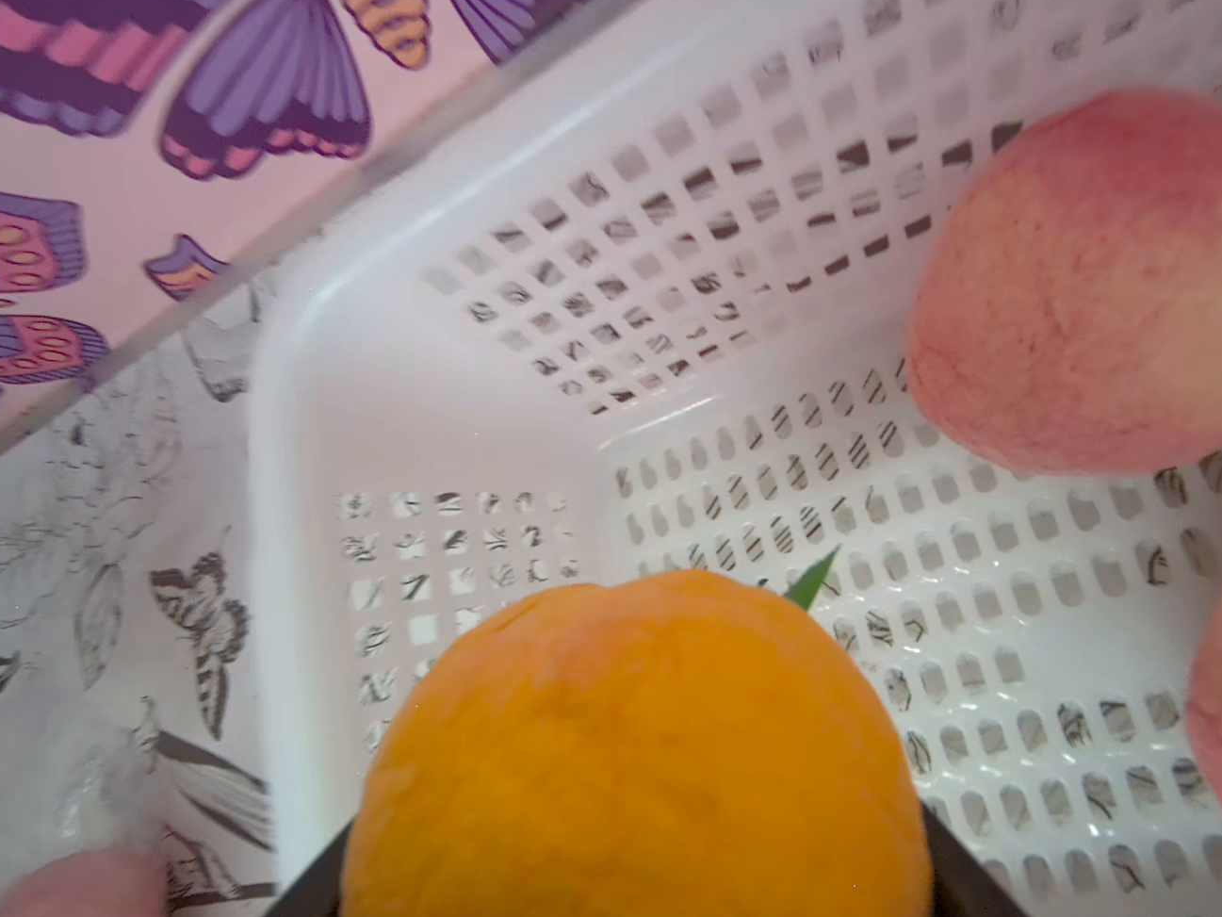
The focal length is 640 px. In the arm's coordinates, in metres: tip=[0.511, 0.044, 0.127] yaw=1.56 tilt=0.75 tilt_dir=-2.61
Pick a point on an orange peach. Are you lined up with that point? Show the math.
Orange peach: at (633, 751)
Going straight down, the gripper lands at: (644, 836)
Error right in the picture ≈ 0.014 m
Error up in the picture ≈ 0.018 m
Picture right, in the arm's axes = (cos(yaw), sin(yaw)) = (cos(1.56), sin(1.56)) = (0.011, 1.000)
Picture up, in the arm's axes = (-sin(yaw), cos(yaw)) = (-1.000, 0.011)
Move = error right × picture right + error up × picture up = 0.014 × (0.011, 1.000) + 0.018 × (-1.000, 0.011) = (-0.018, 0.014) m
Goal = tip + move = (0.511, 0.044) + (-0.018, 0.014) = (0.493, 0.058) m
Distance to move = √((-0.018)² + 0.014²) = 0.023 m
Lined up (within 0.02 m)? 0.023 ≥ 0.02, so no
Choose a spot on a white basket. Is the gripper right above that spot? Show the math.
White basket: at (285, 466)
Going straight down, the gripper lands at: (644, 836)
Error right in the picture ≈ -0.097 m
Error up in the picture ≈ 0.060 m
Picture right, in the arm's axes = (cos(yaw), sin(yaw)) = (cos(1.56), sin(1.56)) = (0.011, 1.000)
Picture up, in the arm's axes = (-sin(yaw), cos(yaw)) = (-1.000, 0.011)
Move = error right × picture right + error up × picture up = -0.097 × (0.011, 1.000) + 0.060 × (-1.000, 0.011) = (-0.061, -0.096) m
Goal = tip + move = (0.511, 0.044) + (-0.061, -0.096) = (0.450, -0.052) m
Distance to move = √((-0.061)² + (-0.096)²) = 0.114 m
Lined up (within 0.02 m)? 0.114 ≥ 0.02, so no
